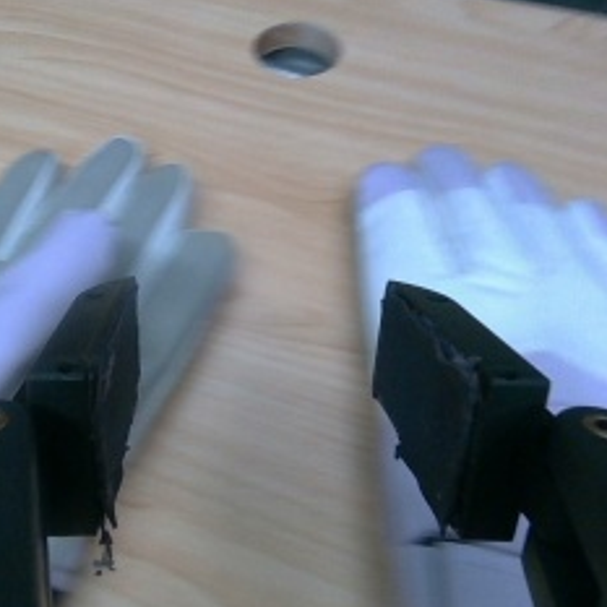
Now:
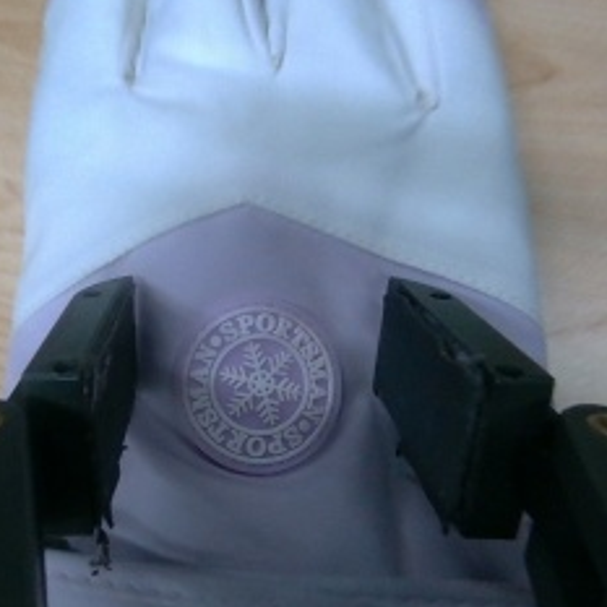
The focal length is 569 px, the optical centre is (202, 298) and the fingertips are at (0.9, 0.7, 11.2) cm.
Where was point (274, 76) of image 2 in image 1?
[542, 280]
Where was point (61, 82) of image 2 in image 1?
[393, 262]
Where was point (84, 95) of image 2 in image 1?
[421, 275]
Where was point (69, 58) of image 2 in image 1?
[400, 249]
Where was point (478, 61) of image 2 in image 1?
out of view
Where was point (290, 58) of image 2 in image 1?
[549, 270]
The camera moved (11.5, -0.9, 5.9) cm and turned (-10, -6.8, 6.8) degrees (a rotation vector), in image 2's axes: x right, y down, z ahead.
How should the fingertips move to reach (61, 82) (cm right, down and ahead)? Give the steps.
Match in image 1: (393, 262)
Lens distortion: small
Corrected for the turn = (393, 262) rotated by (10, 6.8, -6.8) degrees = (467, 127)
Parallax in x = 467 − 61 = 406 px
Pixels from centre = 467 − 202 = 265 px
Depth = (focal length × move right − pixels from centre × move ahead) / parallax = (569 × 11.5 − 265 × 5.9) / 406 = (6543.5 − 1563.5) / 406 = 4980 / 406 = 12.3 cm
Right of the camera = (x − centre x) × depth / focal length = (61 − 202) × 12.3 / 569 = -3.0 cm
Down from the camera = (y − centre y) × depth / focal length = (82 − 298) × 12.3 / 569 = -4.7 cm
Offset = (right, down, depth) − fingertips = (-3.0, -4.7, 12.3) − (0.9, 0.7, 11.2) = (-3.9, -5.4, 1.1) cm
Would closing now pinch that exact spot? no
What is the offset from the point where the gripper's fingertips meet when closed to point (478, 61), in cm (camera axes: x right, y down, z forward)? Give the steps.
Match in image 1: out of view, so can't triangulate
Depth ≈ 11.8 cm
Right of the camera = (x − centre x) × depth / focal length = (478 − 202) × 11.8 / 569 = 5.7 cm
Down from the camera = (y − centre y) × depth / focal length = (61 − 298) × 11.8 / 569 = -4.9 cm
Offset = (right, down, depth) − fingertips = (5.7, -4.9, 11.8) − (0.9, 0.7, 11.2) = (4.8, -5.6, 0.6) cm
Would closing now pinch that exact spot? no
